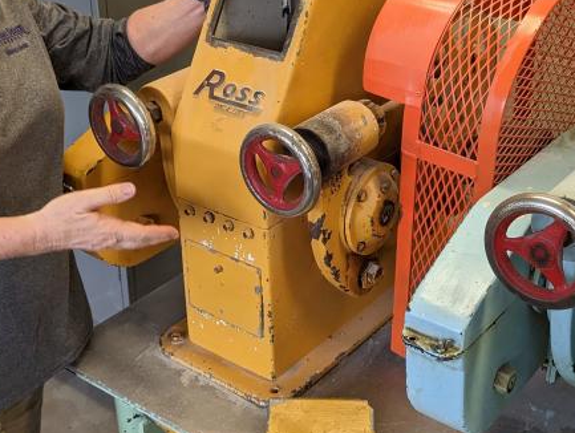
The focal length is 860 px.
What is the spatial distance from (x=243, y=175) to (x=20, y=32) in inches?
19.1

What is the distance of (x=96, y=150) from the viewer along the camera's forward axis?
4.54ft

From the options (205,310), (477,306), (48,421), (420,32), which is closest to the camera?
(477,306)

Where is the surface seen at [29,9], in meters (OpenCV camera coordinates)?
(-0.43, -0.35, 1.44)

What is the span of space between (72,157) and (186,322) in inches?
13.4

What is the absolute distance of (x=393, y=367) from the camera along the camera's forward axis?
1.41 m

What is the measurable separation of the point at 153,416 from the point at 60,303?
9.6 inches

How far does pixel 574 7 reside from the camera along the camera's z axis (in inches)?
46.7

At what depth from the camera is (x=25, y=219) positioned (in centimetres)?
109

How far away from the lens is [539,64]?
1.15m

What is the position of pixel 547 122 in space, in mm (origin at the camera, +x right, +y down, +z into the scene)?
(376, -135, 1221)

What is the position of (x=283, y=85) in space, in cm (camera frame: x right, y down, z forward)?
(-1, -18, 116)

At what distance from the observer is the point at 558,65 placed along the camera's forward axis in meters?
1.20

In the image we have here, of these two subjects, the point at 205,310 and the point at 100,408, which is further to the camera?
the point at 100,408

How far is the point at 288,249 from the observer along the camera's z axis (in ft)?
4.17

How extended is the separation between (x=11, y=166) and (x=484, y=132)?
678mm

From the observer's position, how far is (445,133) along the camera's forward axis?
1177 mm

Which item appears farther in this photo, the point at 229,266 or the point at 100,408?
the point at 100,408

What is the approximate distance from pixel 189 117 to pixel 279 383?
0.43 metres

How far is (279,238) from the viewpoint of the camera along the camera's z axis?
1.25 m

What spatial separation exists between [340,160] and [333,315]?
1.31 ft

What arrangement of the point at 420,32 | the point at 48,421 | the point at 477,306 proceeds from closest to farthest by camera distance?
the point at 477,306, the point at 420,32, the point at 48,421
